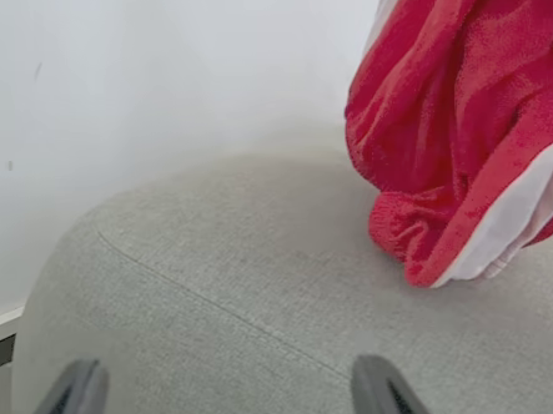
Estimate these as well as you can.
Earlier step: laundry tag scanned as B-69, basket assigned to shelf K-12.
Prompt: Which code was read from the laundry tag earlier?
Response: The laundry tag was scanned as B-69.

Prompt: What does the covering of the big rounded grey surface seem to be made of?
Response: Woven fabric

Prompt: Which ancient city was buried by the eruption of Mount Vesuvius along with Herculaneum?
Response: Pompeii

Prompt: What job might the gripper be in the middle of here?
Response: Probably picking up or moving a piece of cloth

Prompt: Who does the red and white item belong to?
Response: Can't tell from the photo

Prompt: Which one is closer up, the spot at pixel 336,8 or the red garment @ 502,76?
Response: the red garment @ 502,76

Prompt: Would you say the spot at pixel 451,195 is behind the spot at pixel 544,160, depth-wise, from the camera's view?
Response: yes

